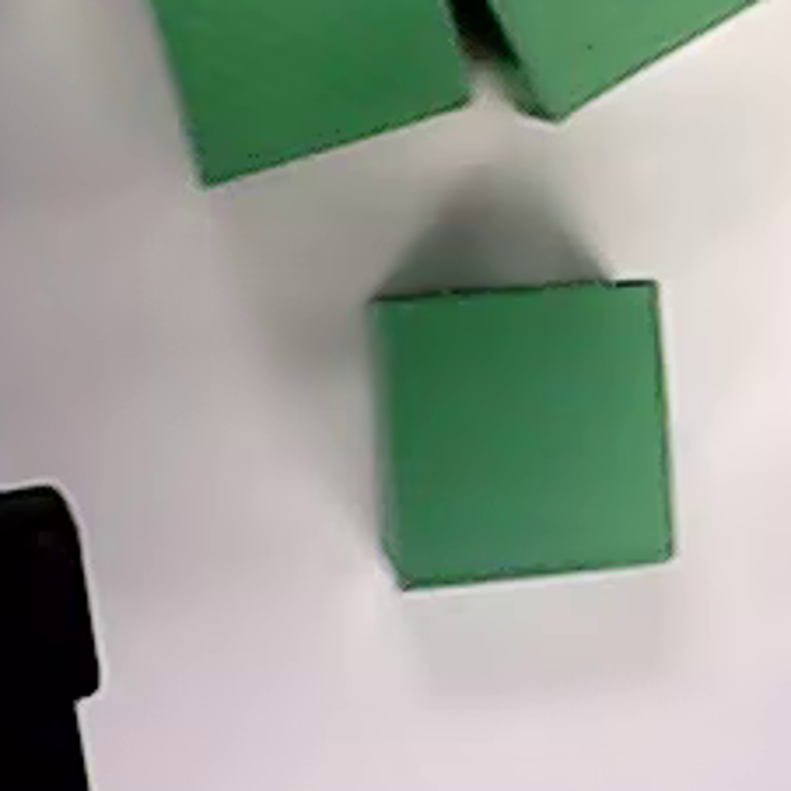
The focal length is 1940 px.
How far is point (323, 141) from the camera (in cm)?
14.8
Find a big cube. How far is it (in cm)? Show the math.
Location: (523, 397)
Edges: (510, 293), (532, 575)
Apparent size = √((532 - 510)² + (575 - 293)²) = 283 px
Physical size ≈ 2.3 cm
Depth = focal length × physical size / apparent size = 1940 × 2.3 / 283 = 15.8 cm
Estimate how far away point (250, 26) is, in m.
0.146
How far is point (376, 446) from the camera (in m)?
0.156
